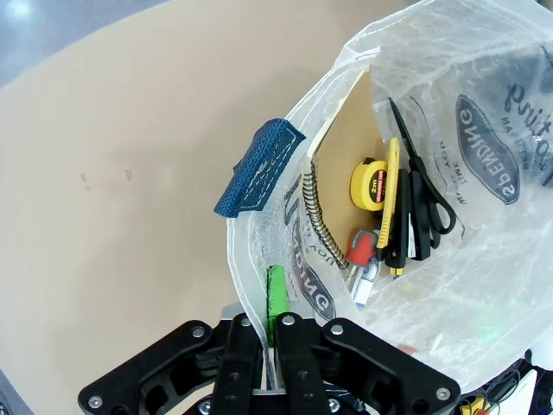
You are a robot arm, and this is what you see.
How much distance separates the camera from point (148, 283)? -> approximately 0.353 m
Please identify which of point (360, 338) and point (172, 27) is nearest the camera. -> point (360, 338)
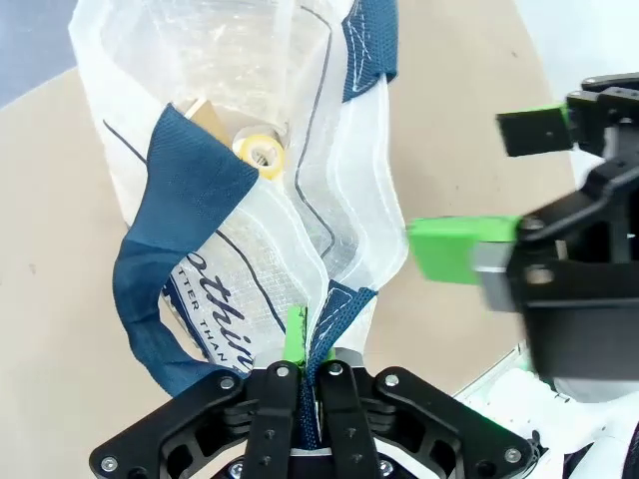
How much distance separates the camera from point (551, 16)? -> approximately 0.469 m
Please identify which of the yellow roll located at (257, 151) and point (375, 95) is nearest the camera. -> point (375, 95)
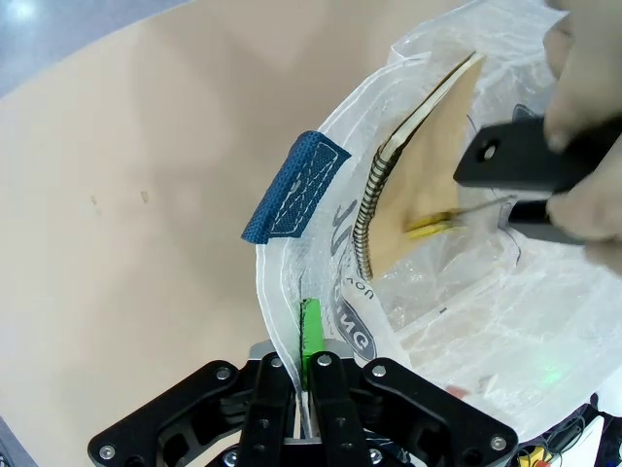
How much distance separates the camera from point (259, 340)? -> approximately 0.375 m
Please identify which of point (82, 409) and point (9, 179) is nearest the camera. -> point (9, 179)
